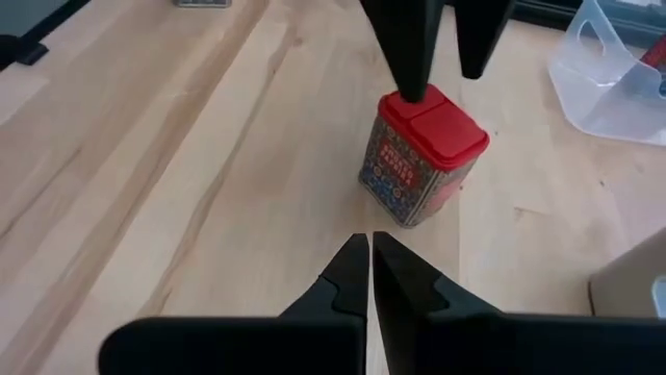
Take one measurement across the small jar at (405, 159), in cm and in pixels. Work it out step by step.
Physical span: about 8.7 cm
Opposite edges: (374, 195), (454, 104)
Span in pixels = sqrt((454 - 374)^2 + (195 - 104)^2) = 121 px
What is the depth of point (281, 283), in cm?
22.3
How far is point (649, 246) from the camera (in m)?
0.202
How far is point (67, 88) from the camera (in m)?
0.299
